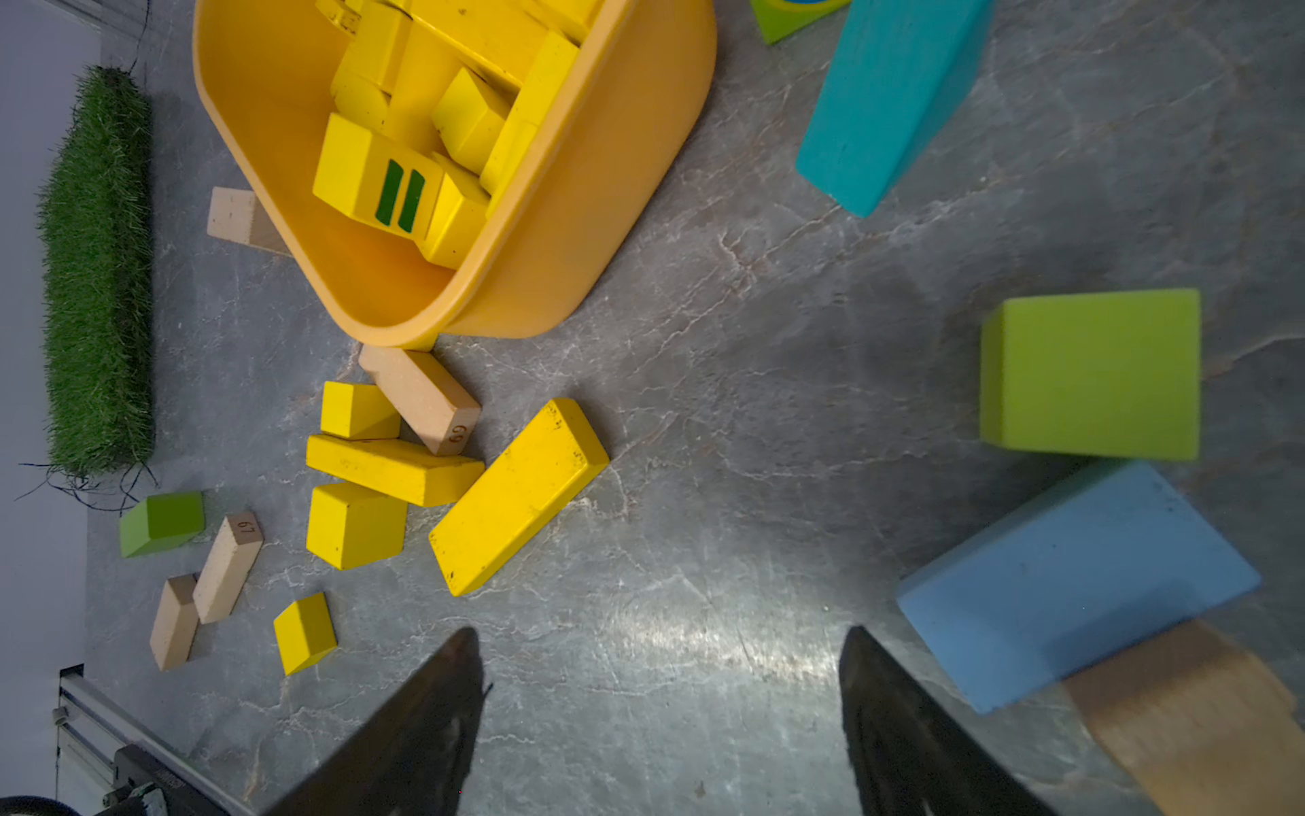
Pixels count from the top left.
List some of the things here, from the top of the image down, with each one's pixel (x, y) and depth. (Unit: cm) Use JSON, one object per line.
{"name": "blue wooden block", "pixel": [899, 70], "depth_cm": 11.3}
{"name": "orange plastic bin", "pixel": [637, 88], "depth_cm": 12.4}
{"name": "yellow wooden block", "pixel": [469, 118], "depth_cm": 17.9}
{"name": "yellow wooden block", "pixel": [374, 179], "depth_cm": 15.8}
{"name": "natural wood block", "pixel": [238, 216], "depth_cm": 26.9}
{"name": "yellow wooden block", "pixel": [458, 218], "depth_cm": 17.6}
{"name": "green wooden block", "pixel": [1117, 374], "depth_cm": 8.8}
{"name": "natural wood block", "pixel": [436, 406], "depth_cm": 20.3}
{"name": "yellow wooden block", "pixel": [351, 411], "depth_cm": 21.7}
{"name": "yellow wooden block", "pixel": [558, 453], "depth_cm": 17.0}
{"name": "yellow wooden block", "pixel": [406, 471], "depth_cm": 18.8}
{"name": "green wooden block", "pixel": [158, 523], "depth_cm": 32.5}
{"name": "yellow wooden block", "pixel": [351, 525], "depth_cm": 21.0}
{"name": "natural wood block", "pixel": [239, 539], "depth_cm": 29.2}
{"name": "blue wooden block", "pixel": [1111, 557], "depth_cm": 9.8}
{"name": "natural wood block", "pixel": [177, 620], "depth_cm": 33.2}
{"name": "yellow wooden block", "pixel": [304, 632], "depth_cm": 24.9}

